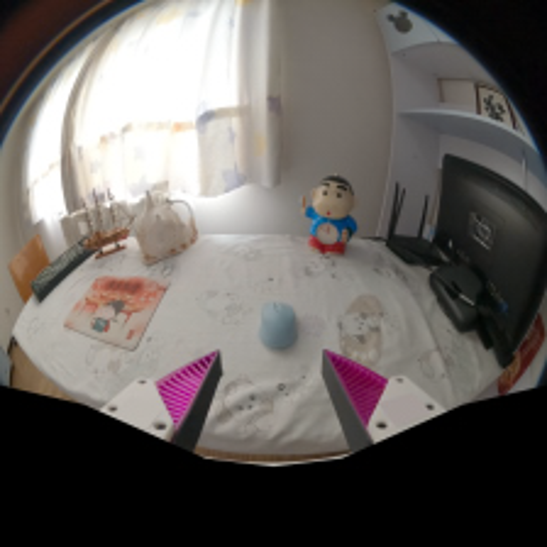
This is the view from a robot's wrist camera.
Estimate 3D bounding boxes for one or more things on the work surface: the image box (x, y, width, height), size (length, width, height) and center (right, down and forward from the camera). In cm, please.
light blue computer mouse: [259, 303, 39, 46], [6.9, 6.0, 3.9], [0.8, 9.0, 35.5] cm

